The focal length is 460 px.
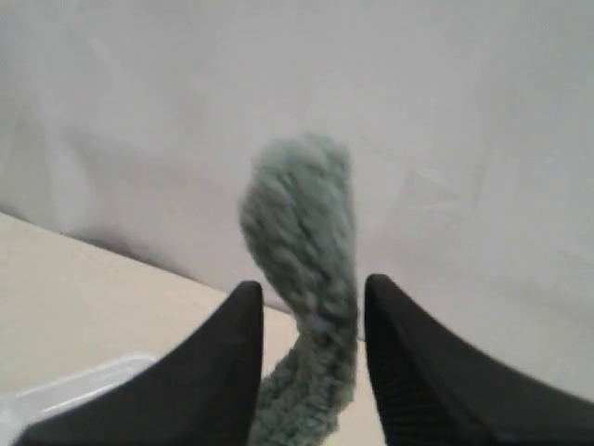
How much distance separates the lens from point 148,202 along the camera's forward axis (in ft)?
1.288

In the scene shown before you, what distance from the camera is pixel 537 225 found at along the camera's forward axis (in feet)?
1.025

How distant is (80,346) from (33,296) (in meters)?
0.064

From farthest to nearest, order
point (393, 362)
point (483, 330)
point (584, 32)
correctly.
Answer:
point (483, 330), point (584, 32), point (393, 362)

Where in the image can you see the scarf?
[303,224]

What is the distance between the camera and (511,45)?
0.244m

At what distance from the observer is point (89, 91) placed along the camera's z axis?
0.332m

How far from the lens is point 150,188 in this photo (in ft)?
1.251

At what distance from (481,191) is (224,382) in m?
0.273

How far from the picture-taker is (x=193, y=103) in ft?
1.039

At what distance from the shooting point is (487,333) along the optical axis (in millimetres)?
393

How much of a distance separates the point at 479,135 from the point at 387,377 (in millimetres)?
220

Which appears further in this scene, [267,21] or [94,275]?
[94,275]

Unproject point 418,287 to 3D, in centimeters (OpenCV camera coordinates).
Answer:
(10.1, 6.8, 37.9)

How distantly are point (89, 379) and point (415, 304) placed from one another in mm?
325

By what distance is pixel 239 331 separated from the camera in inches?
3.49

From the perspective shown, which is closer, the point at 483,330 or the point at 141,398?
the point at 141,398

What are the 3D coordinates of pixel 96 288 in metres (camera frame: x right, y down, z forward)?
(-0.176, 0.074, 0.406)
